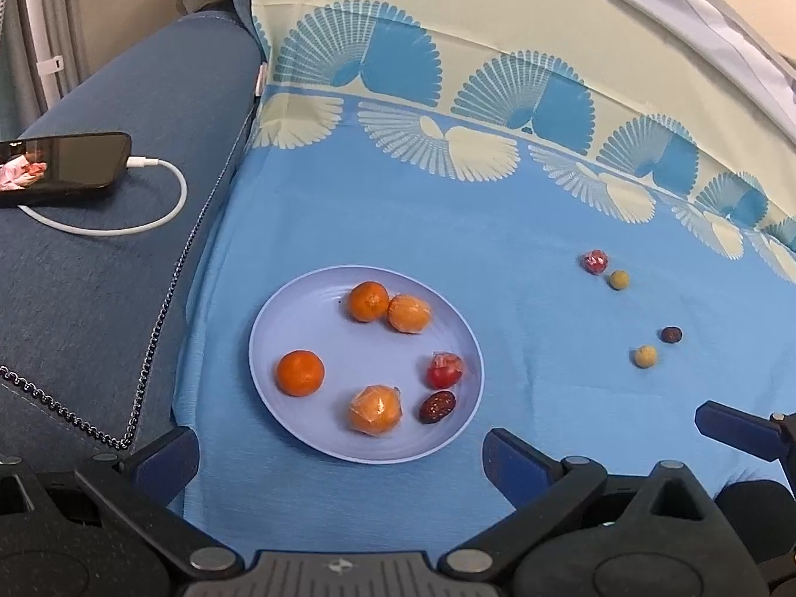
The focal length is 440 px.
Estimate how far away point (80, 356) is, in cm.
22.1
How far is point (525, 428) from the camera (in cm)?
35.6
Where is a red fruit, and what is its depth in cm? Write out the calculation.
Position in the image: (446, 366)
Edge pixels: (438, 389), (452, 353)
Span in the image = √((452 − 438)² + (389 − 353)²) = 39 px
True span ≈ 3.2 cm
Depth = focal length × true span / span in the image = 440 × 3.2 / 39 = 36.1 cm
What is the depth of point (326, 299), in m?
0.411
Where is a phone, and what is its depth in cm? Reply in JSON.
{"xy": [41, 170], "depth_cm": 23.4}
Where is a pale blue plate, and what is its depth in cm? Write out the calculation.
Position in the image: (305, 316)
Edge pixels: (249, 351), (483, 378)
Span in the image = √((483 − 249)² + (378 − 351)²) = 236 px
True span ≈ 19.8 cm
Depth = focal length × true span / span in the image = 440 × 19.8 / 236 = 36.9 cm
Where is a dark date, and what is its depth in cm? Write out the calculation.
Position in the image: (443, 401)
Edge pixels: (420, 419), (453, 394)
Span in the image = √((453 − 420)² + (419 − 394)²) = 41 px
True span ≈ 3.4 cm
Depth = focal length × true span / span in the image = 440 × 3.4 / 41 = 36.5 cm
